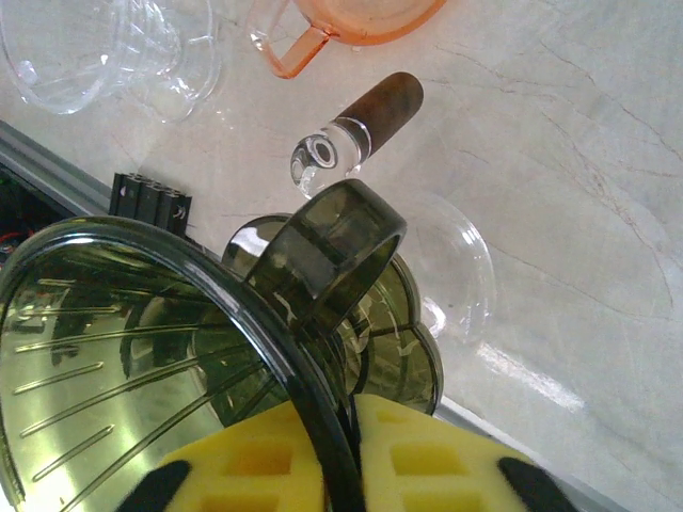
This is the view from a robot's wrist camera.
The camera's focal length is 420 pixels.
From the camera's view, to reach the wooden-sleeved handle at (379, 104), which way must the dark olive dripper at (128, 362) travel horizontally?
Right.
The wooden-sleeved handle at (379, 104) won't move. To reach it, does the dark olive dripper at (128, 362) go up or down in the image?
Up.
